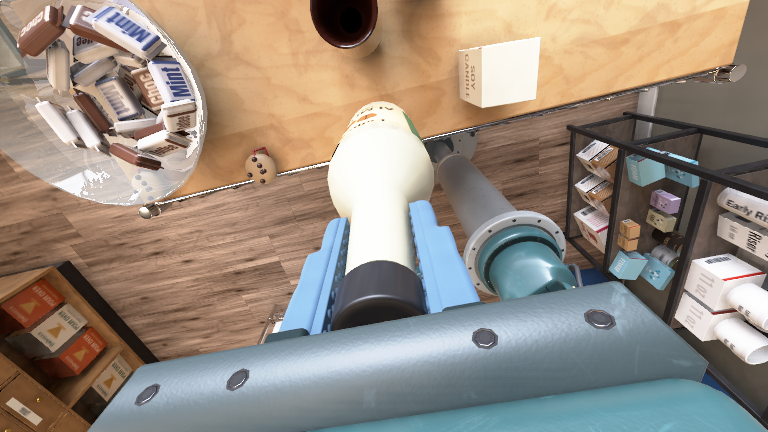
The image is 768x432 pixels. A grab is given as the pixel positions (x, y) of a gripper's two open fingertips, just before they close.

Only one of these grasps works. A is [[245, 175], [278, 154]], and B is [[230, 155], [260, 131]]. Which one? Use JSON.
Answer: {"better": "A", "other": "misses"}

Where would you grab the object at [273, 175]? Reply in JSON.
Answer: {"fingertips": [[244, 148], [279, 183]]}

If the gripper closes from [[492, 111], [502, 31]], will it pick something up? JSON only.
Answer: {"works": true}

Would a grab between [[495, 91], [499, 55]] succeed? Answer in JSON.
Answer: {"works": false, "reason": "too_narrow"}

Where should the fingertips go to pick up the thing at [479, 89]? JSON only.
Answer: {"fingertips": [[498, 113], [499, 28]]}

